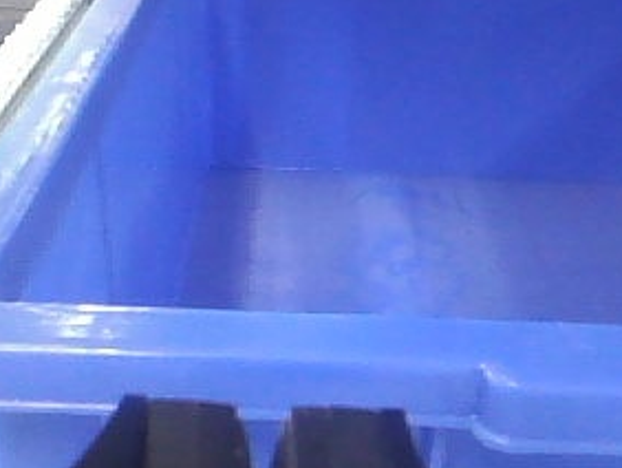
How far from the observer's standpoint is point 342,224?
2.040 ft

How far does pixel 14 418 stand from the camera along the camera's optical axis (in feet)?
0.731

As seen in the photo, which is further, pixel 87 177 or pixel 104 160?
pixel 104 160

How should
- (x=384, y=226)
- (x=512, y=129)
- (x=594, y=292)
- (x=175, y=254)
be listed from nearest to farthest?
(x=175, y=254)
(x=594, y=292)
(x=384, y=226)
(x=512, y=129)

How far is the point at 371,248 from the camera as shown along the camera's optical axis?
59.7 cm

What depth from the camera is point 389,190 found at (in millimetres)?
659

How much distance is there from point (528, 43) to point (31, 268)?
450 millimetres

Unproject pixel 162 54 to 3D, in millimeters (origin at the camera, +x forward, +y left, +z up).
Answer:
(472, 65, 78)

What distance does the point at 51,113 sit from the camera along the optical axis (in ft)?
1.016

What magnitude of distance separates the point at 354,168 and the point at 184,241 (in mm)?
155

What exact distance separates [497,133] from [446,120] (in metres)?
0.032

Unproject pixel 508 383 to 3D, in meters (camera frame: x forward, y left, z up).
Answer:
(0.204, -0.036, -0.027)

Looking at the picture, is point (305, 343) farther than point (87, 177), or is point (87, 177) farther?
point (87, 177)

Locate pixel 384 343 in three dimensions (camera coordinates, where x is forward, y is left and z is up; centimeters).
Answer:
(21.3, -1.4, -2.1)

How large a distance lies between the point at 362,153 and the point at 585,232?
14.0 cm

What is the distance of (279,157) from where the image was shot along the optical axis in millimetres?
678

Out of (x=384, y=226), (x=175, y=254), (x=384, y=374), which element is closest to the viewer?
(x=384, y=374)

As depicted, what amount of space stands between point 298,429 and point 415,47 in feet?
1.840

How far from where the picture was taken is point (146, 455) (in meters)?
0.103

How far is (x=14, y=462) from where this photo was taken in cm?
23.0

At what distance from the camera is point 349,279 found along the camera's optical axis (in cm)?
56.6

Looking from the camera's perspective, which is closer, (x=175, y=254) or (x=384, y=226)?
(x=175, y=254)

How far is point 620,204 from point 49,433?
19.45 inches
